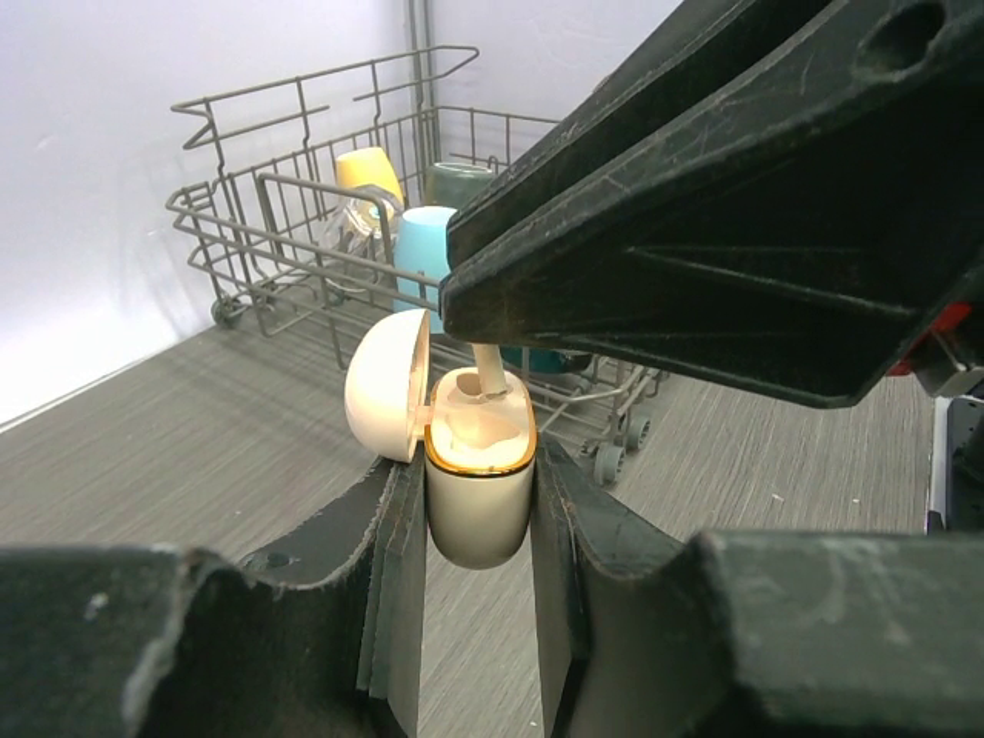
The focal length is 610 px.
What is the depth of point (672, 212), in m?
0.093
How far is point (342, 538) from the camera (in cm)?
8.2
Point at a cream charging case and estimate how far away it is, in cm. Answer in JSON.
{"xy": [480, 438], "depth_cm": 11.8}
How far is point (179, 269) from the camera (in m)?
0.679
